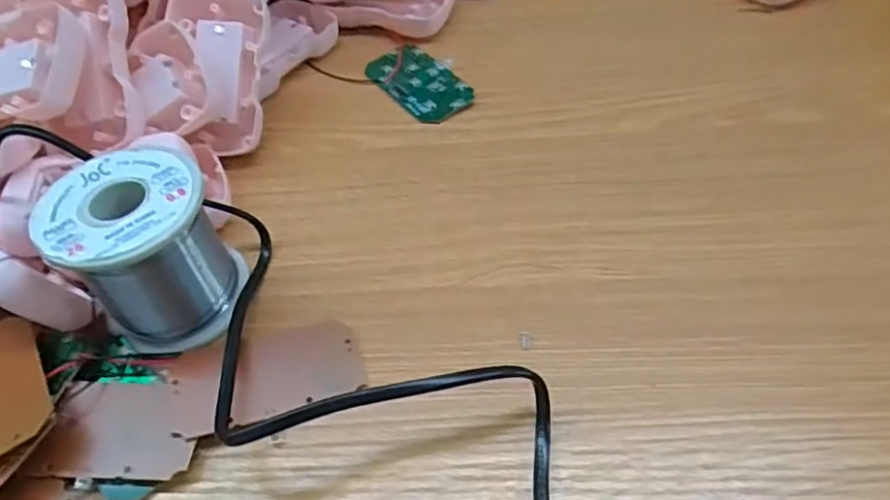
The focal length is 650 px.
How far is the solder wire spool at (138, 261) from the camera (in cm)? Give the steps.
Edges: (93, 158), (185, 350)
Physical size ≈ 8.9 cm
Size in the image = √((185 − 93)² + (350 − 158)²) = 213 px
Distance = focal length × physical size ÷ size in the image = 650 × 8.9 ÷ 213 = 27.2 cm
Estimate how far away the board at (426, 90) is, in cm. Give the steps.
Edges: (386, 53), (456, 114)
Physical size ≈ 5.5 cm
Size in the image = √((456 − 386)² + (114 − 53)²) = 93 px
Distance = focal length × physical size ÷ size in the image = 650 × 5.5 ÷ 93 = 38.4 cm
